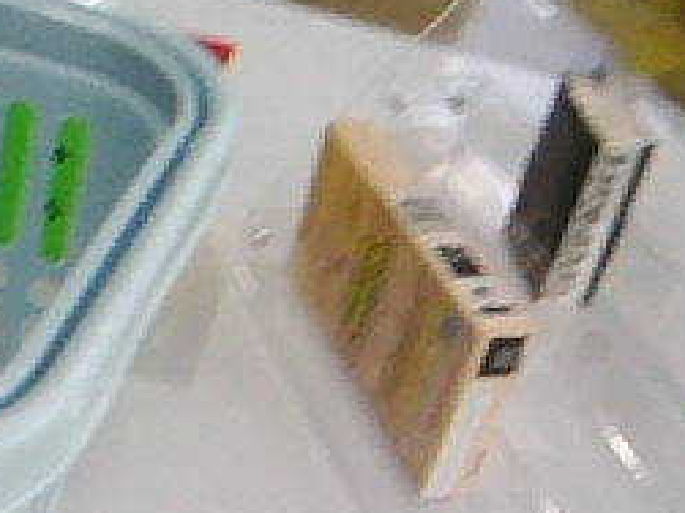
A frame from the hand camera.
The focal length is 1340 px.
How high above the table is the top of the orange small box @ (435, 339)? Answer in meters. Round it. 0.09 metres.
